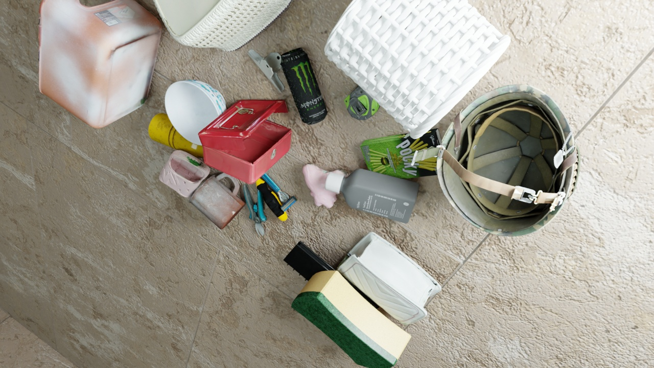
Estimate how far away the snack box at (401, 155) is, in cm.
87.3
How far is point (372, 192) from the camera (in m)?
0.884
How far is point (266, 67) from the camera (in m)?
0.888
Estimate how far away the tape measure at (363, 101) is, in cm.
84.8
